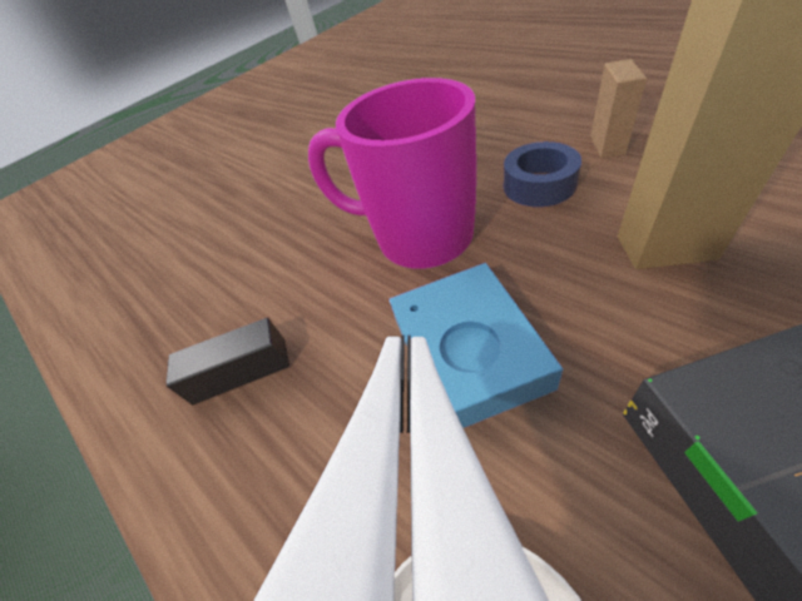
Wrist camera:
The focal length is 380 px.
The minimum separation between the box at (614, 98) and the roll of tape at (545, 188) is 2.7 centimeters.
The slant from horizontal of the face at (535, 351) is 0 degrees.
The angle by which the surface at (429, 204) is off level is 88 degrees.
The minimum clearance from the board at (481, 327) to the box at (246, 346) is 6.3 centimeters.
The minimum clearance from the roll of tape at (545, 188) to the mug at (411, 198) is 3.1 centimeters.
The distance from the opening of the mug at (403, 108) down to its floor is 7.8 centimeters.
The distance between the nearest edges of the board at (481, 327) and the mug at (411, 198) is 2.6 centimeters.
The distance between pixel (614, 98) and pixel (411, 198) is 15.9 centimeters.
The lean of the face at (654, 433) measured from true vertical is 0 degrees.
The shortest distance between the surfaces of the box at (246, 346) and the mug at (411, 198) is 7.8 centimeters.
